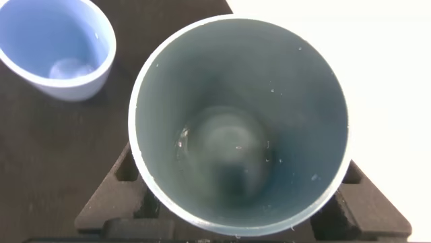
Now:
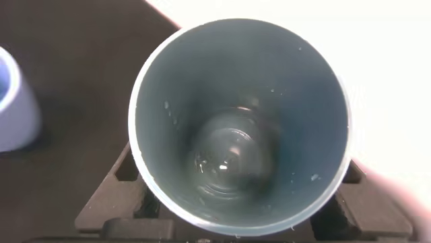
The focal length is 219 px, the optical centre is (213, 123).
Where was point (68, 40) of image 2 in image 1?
[147, 14]
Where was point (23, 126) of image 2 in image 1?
[93, 89]
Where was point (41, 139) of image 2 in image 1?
[95, 99]
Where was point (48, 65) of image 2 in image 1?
[123, 33]
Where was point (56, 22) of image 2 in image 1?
out of view
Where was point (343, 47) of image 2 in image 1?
[389, 116]
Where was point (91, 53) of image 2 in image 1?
[163, 35]
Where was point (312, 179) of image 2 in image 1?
on the gripper
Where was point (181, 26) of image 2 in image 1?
hidden
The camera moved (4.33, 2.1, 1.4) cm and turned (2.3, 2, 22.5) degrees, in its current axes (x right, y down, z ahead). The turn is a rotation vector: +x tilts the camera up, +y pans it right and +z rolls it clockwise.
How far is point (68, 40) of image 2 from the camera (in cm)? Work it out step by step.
Match in image 1: (147, 14)
Lens distortion: small
Without the rotation = (147, 14) rotated by (-2.3, -2, -22.5) degrees = (105, 58)
Parallax in x = 105 - 68 = 37 px
Pixels from centre = 105 - 213 = -108 px
Depth = (focal length * move right - pixels from centre * move ahead) / parallax = (219 * 4.33 - (-108) * 1.4) / 37 = (948.27 - (-151.2)) / 37 = 1099.47 / 37 = 29.7 cm
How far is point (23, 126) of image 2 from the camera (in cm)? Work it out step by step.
Match in image 1: (93, 89)
Lens distortion: small
Without the rotation = (93, 89) rotated by (-2.3, -2, -22.5) degrees = (81, 148)
Parallax in x = 81 - 23 = 58 px
Pixels from centre = 81 - 213 = -132 px
Depth = (focal length * move right - pixels from centre * move ahead) / parallax = (219 * 4.33 - (-132) * 1.4) / 58 = (948.27 - (-184.8)) / 58 = 1133.07 / 58 = 19.5 cm
